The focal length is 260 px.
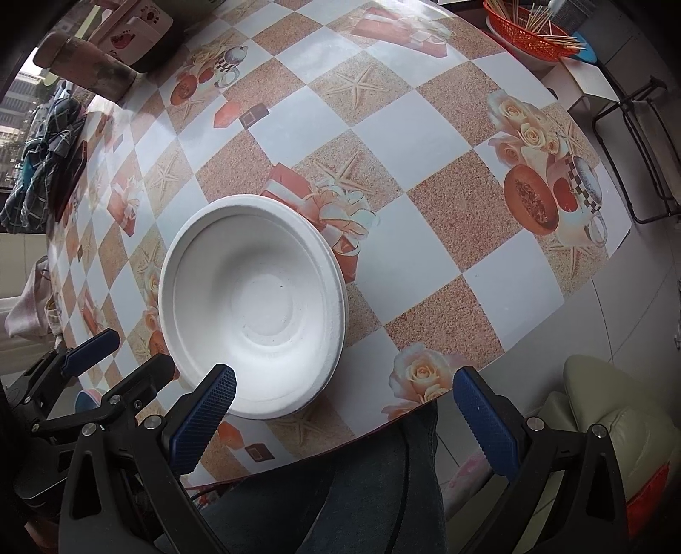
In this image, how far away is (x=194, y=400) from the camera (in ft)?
0.250

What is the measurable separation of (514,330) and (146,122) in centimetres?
42.6

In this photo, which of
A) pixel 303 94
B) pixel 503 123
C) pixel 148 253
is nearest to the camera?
pixel 503 123

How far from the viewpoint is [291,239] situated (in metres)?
0.142

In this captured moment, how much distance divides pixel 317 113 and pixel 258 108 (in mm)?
56

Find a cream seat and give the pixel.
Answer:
[613, 426]

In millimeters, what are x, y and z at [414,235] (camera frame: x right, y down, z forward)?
(46, -35, 160)

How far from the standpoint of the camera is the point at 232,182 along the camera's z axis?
183mm

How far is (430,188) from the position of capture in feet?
0.510

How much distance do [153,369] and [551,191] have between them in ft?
0.897

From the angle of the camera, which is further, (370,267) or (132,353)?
(132,353)

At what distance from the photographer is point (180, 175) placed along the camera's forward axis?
0.632ft

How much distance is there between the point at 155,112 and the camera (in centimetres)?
19.8

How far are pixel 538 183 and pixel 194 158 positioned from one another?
280mm

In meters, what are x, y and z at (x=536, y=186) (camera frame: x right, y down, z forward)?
(0.134, -0.072, 0.136)

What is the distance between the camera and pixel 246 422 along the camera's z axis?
19.3 cm

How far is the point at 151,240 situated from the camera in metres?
0.203

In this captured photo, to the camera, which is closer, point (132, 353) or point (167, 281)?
point (167, 281)
